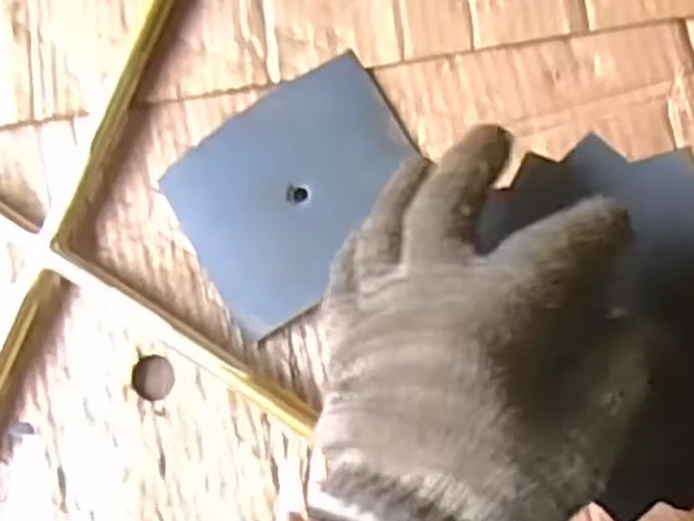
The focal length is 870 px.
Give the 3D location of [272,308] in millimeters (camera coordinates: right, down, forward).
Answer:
(-41, 26, 484)

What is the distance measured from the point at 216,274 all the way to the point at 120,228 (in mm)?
64

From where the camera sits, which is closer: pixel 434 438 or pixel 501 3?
pixel 434 438

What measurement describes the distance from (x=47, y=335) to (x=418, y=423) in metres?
0.28

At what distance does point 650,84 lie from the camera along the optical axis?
0.47 meters

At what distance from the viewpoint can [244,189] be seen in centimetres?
49.1

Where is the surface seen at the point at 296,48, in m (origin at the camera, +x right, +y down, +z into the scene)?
(-0.029, -0.120, 0.493)

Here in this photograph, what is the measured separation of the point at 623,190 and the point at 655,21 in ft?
0.44

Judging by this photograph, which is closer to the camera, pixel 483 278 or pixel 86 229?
pixel 483 278

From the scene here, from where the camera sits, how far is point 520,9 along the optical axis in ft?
1.57

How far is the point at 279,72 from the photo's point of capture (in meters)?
0.49

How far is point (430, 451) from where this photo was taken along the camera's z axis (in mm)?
293

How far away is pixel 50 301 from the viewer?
0.49m

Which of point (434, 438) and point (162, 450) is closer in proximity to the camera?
point (434, 438)

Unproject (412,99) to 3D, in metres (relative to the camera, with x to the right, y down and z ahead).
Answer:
(0.036, -0.089, 0.487)

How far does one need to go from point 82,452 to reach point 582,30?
0.36 m

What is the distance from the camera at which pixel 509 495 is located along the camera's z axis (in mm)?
289

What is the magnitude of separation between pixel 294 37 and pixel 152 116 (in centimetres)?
9.4

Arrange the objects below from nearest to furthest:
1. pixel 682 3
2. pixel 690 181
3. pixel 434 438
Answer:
1. pixel 434 438
2. pixel 690 181
3. pixel 682 3

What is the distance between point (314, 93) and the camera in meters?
0.49

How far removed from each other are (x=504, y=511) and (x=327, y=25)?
0.994 ft

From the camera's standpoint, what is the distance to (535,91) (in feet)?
1.57

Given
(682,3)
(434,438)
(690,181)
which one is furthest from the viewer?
(682,3)
